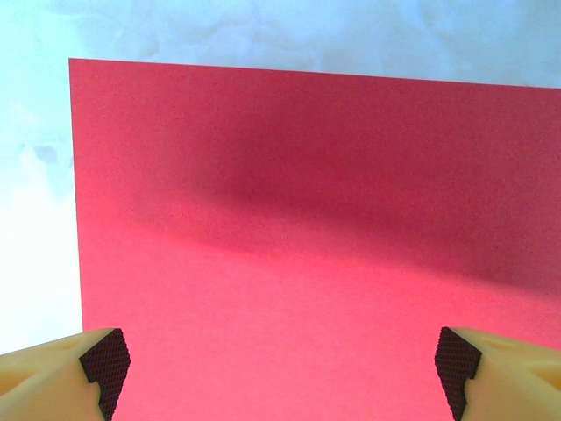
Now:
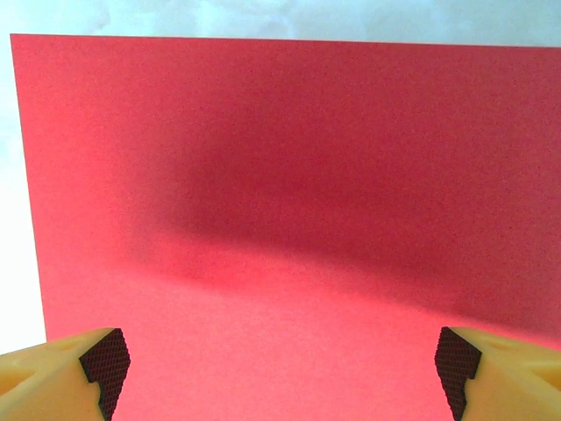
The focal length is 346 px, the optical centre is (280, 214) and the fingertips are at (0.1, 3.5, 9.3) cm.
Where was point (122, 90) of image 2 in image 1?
[165, 108]
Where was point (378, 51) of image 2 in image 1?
[390, 84]
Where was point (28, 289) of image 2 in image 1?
[67, 262]
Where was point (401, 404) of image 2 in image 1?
[404, 394]
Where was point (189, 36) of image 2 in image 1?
[228, 65]
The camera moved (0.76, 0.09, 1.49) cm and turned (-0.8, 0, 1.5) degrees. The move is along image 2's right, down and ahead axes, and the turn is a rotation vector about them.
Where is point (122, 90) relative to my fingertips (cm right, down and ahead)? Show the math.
Same point in image 1: (165, 108)
Lens distortion: small
Corrected for the turn = (165, 108) rotated by (0.8, 0, -1.5) degrees = (162, 106)
Shift in x = 162 − 122 = 40 px
Pixels from centre = 162 − 280 = -118 px
Depth = (focal length × move right − pixels from centre × move ahead) / shift = (346 × 0.76 − (-118) × 1.49) / 40 = (262.96 − (-175.82)) / 40 = 438.78 / 40 = 11.0 cm
Right of the camera = (x − centre x) × depth / focal length = (122 − 280) × 11.0 / 346 = -5.0 cm
Down from the camera = (y − centre y) × depth / focal length = (90 − 214) × 11.0 / 346 = -3.9 cm
Offset = (right, down, depth) − fingertips = (-5.0, -3.9, 11.0) − (0.1, 3.5, 9.3) = (-5.1, -7.4, 1.7) cm
Would closing now pinch that exact spot? no
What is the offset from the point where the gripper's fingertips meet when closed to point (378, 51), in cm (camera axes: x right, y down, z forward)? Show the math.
Same point in image 1: (390, 84)
Lens distortion: small
Corrected for the turn = (390, 84) rotated by (0.8, 0, -1.5) degrees = (387, 76)
Shift in y = 76 − 51 = 25 px
Pixels from centre = 76 − 214 = -138 px
Depth = (focal length × move down − pixels from centre × move ahead) / shift = (346 × 0.09 − (-138) × 1.49) / 25 = (31.14 − (-205.62)) / 25 = 236.76 / 25 = 9.5 cm
Right of the camera = (x − centre x) × depth / focal length = (378 − 280) × 9.5 / 346 = 2.7 cm
Down from the camera = (y − centre y) × depth / focal length = (51 − 214) × 9.5 / 346 = -4.5 cm
Offset = (right, down, depth) − fingertips = (2.7, -4.5, 9.5) − (0.1, 3.5, 9.3) = (2.6, -8.0, 0.2) cm
Would closing now pinch that exact spot? no
